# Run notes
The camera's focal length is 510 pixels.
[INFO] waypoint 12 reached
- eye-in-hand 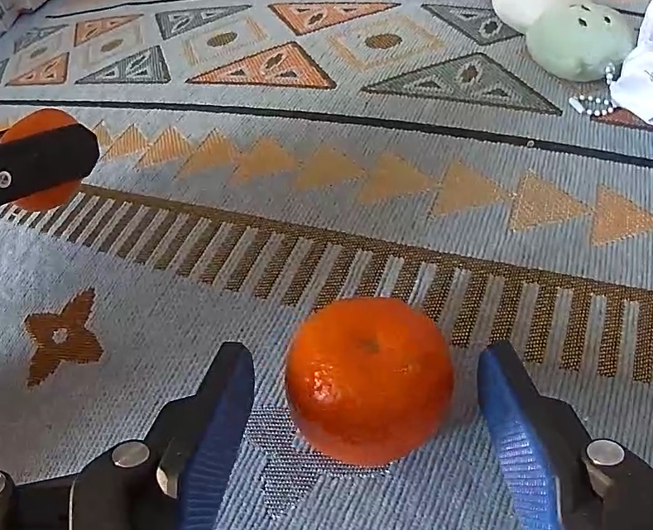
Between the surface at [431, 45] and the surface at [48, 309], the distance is 0.21 meters.
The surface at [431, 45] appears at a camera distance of 0.23 meters.
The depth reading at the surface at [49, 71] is 0.32 meters.
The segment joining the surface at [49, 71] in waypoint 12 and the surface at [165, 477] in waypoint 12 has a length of 0.35 meters.
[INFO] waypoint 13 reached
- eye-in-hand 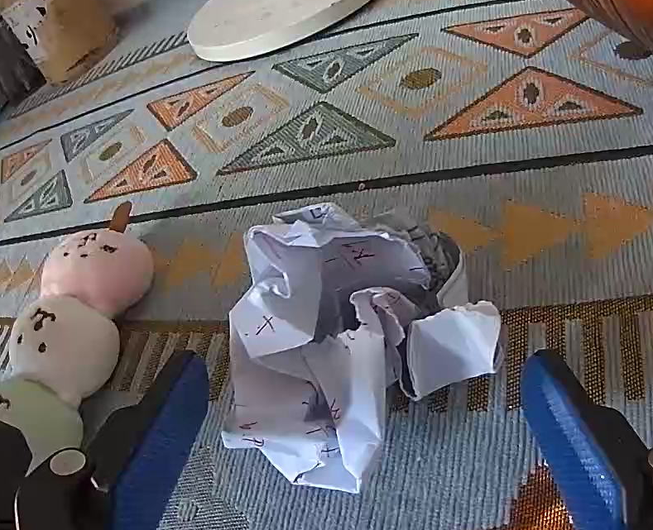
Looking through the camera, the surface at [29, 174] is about 0.35 meters away.
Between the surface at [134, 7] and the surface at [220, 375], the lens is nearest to the surface at [220, 375].
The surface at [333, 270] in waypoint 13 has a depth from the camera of 0.12 meters.
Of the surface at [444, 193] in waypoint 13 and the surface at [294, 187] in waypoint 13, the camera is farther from the surface at [294, 187] in waypoint 13.
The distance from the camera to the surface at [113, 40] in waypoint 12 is 0.32 meters.
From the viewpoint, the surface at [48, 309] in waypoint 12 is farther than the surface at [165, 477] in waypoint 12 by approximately 0.10 meters.
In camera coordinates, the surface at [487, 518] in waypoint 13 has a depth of 0.11 meters.
